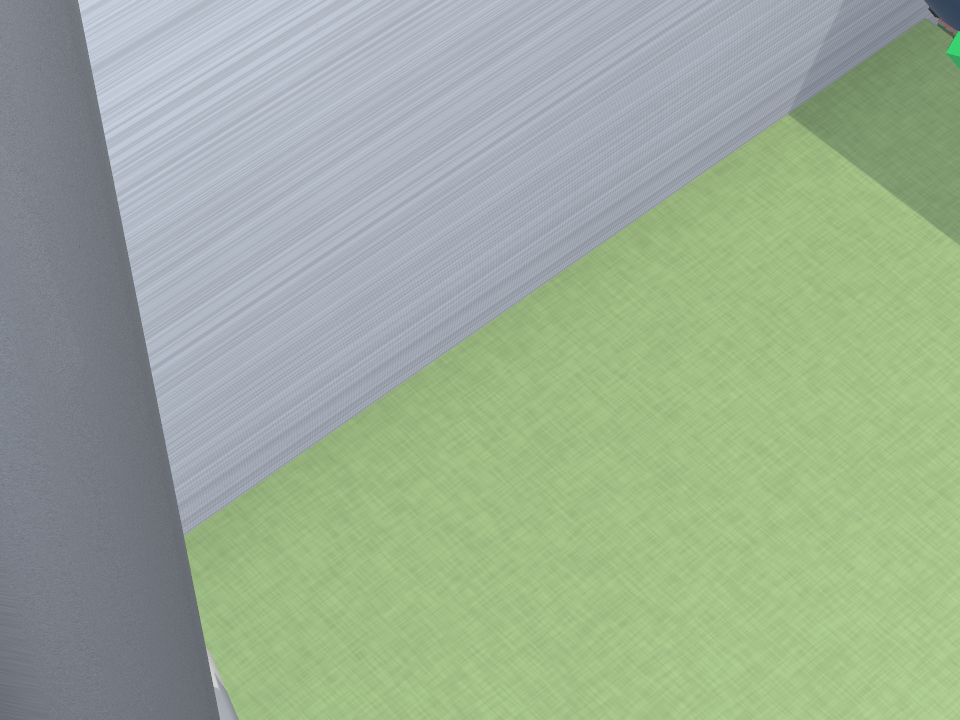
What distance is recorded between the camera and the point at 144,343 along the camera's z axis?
0.67m

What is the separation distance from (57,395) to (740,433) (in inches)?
22.96

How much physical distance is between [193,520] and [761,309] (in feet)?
0.93

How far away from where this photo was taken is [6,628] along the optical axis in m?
0.69

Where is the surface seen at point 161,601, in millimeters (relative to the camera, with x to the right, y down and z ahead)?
(-89, 68, 722)

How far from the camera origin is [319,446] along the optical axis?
1.16m

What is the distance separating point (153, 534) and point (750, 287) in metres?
0.56

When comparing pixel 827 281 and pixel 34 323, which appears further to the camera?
pixel 827 281

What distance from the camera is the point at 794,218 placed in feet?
4.07

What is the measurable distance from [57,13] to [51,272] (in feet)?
0.23

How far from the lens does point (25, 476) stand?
25.16 inches

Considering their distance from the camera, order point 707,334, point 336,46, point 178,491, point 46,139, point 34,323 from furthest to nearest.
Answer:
point 707,334 → point 178,491 → point 336,46 → point 34,323 → point 46,139

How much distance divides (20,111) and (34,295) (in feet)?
0.19

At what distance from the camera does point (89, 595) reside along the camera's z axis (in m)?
0.69

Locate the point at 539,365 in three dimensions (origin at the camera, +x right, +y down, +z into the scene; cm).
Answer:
(2.7, 0.3, 118.5)

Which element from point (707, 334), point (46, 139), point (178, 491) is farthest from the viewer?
point (707, 334)

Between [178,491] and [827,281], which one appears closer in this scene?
[178,491]

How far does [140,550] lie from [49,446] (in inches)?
2.73

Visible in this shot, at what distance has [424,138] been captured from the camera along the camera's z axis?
3.490 feet

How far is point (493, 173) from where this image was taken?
3.673 feet

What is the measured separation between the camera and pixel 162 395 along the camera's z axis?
104.6 cm

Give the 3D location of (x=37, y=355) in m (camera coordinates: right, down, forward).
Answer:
(-0.104, -0.001, 0.607)

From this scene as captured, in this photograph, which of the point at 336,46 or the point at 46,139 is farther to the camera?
the point at 336,46
